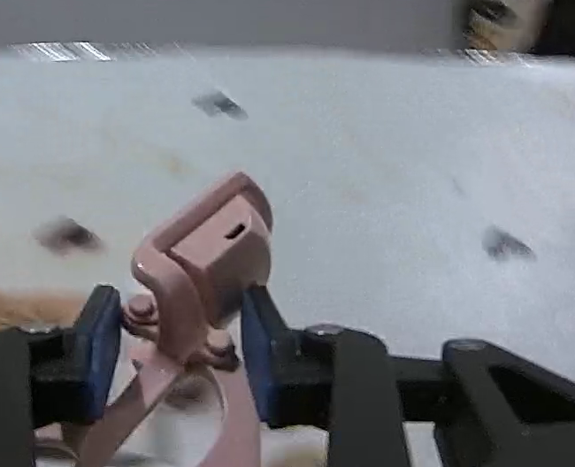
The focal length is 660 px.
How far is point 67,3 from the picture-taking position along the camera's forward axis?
105.3 centimetres

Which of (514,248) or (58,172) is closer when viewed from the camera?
(514,248)

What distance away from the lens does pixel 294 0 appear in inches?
42.41

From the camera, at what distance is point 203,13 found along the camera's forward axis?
1080mm

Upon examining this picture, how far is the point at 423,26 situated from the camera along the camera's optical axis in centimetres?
111.8

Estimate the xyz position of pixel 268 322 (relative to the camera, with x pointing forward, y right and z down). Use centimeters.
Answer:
(11.2, -0.3, 1.5)

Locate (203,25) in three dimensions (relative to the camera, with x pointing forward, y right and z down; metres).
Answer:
(1.093, -0.141, -0.359)

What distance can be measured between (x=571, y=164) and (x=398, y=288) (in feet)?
0.61

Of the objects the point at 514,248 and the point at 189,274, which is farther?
the point at 514,248

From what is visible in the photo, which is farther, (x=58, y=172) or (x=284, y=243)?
(x=58, y=172)

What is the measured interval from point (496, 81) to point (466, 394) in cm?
48.3

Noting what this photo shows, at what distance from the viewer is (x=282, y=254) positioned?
333mm

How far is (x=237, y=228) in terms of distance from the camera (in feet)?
0.46

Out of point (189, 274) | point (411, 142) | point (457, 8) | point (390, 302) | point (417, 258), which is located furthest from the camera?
point (457, 8)

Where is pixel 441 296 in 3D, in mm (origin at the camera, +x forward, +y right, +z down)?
(313, 75, 31)

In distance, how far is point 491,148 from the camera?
42.9 centimetres

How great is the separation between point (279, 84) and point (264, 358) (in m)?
0.41

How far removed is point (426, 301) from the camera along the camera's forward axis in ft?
1.01

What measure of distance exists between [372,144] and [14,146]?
234 mm

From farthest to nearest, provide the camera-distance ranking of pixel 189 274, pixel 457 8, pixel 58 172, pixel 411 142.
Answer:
1. pixel 457 8
2. pixel 411 142
3. pixel 58 172
4. pixel 189 274

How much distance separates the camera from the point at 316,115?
453 mm

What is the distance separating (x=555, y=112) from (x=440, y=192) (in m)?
0.17

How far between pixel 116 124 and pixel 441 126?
0.738ft
